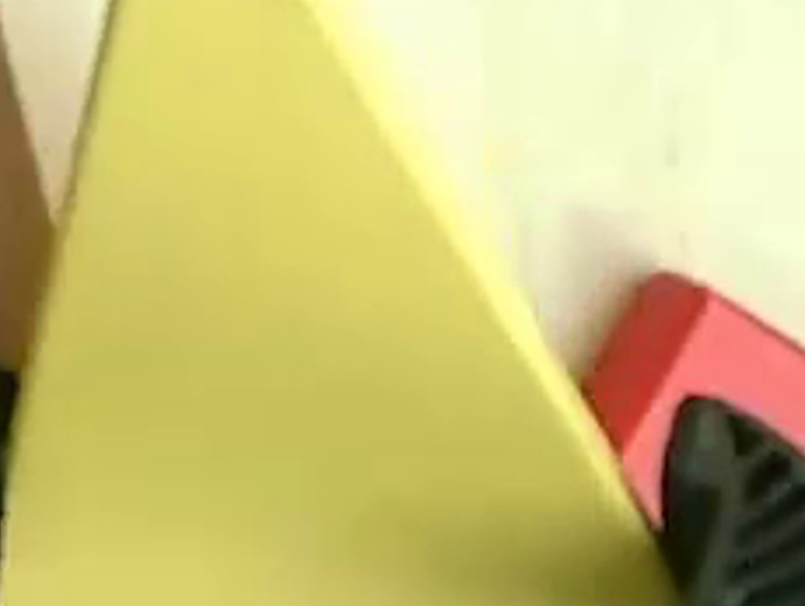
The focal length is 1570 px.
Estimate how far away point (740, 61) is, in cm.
14.1
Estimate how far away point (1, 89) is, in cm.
12.0
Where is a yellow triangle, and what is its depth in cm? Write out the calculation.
Pixel: (323, 520)
Endpoints: (37, 348), (620, 483)
Span in pixels = √((620 - 37)² + (483 - 348)²) = 598 px
True span ≈ 3.9 cm
Depth = focal length · true span / span in pixels = 1570 · 3.9 / 598 = 10.2 cm
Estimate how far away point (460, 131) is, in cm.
13.5
